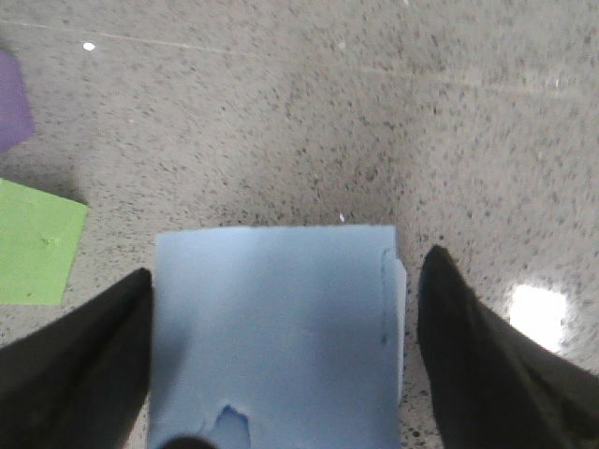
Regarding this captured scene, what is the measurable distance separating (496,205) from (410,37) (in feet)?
0.323

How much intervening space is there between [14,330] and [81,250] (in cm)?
6.0

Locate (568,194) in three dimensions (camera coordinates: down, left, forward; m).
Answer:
(-0.004, -0.121, 0.208)

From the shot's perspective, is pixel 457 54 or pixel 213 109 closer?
pixel 457 54

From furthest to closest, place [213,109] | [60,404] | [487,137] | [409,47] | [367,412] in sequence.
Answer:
[213,109] → [409,47] → [487,137] → [367,412] → [60,404]

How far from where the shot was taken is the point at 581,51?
0.220m

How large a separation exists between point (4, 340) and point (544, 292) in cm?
28.8

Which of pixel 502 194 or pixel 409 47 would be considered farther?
pixel 409 47

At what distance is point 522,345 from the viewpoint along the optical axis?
0.080m

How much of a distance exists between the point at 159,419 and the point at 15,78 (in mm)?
282

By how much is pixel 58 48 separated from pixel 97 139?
7.7 cm

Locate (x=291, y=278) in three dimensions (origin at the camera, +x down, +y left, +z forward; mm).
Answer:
(18, 2, 108)

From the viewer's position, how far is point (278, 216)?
242mm

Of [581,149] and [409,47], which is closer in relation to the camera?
[581,149]

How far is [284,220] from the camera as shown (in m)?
0.240

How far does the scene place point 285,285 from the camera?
10.7 cm

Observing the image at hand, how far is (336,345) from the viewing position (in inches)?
4.04

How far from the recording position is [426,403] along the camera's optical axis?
0.674 feet

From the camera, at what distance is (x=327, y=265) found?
4.21 inches

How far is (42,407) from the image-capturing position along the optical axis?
0.218ft

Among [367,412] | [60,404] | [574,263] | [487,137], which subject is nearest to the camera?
[60,404]

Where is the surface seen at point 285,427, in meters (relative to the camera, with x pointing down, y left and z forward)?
(0.049, 0.003, 0.100)

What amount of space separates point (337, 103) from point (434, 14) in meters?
0.068
